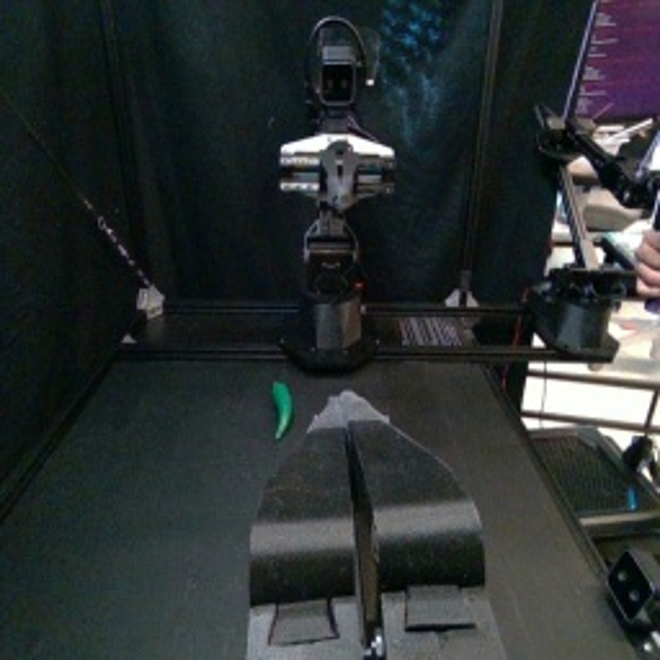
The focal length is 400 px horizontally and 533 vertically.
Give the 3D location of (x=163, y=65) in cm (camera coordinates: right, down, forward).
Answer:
(-39.0, -46.4, 93.8)

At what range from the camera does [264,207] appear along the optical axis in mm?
1028

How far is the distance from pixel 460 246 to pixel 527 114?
0.277 meters

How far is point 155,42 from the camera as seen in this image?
92.4 centimetres

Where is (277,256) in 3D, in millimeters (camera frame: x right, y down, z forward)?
(-139, -145, 1064)

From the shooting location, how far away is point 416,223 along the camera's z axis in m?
1.029

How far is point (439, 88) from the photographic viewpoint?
93.9 cm

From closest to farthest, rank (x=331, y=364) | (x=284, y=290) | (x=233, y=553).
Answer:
(x=233, y=553)
(x=331, y=364)
(x=284, y=290)

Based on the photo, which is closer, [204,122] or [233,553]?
[233,553]

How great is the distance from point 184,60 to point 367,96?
0.433 meters

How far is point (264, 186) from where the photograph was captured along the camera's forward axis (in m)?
1.014

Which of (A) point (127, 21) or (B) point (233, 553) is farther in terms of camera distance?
(A) point (127, 21)

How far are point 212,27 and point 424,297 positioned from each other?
2.336ft

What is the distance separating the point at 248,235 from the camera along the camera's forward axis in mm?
1049

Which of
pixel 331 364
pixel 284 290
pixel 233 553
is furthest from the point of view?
pixel 284 290

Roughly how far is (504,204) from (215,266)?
76.0 centimetres

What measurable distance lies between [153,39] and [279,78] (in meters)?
0.297

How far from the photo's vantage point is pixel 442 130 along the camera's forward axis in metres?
0.965

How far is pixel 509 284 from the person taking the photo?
107.7cm

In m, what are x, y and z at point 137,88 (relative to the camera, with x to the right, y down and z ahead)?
(-0.455, -0.428, 0.948)

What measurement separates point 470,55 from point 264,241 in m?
0.592

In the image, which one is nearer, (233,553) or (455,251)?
(233,553)

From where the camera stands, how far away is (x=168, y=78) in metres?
0.946
